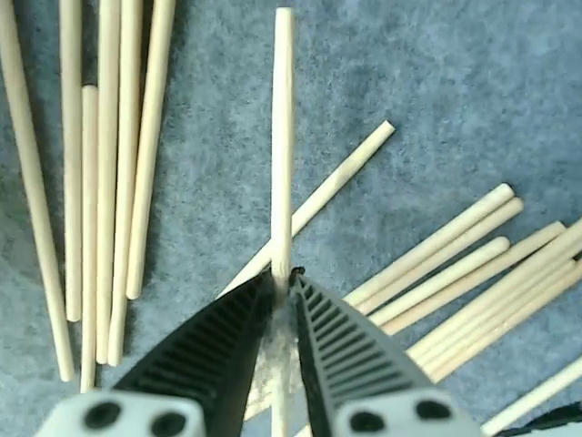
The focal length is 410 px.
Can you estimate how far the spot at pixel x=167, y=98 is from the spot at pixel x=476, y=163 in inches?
4.1 inches
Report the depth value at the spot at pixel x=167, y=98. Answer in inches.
5.2 inches
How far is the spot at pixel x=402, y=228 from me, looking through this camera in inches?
5.9 inches
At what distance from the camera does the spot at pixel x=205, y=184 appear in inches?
5.7 inches
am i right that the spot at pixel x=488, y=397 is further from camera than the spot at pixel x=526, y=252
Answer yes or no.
yes
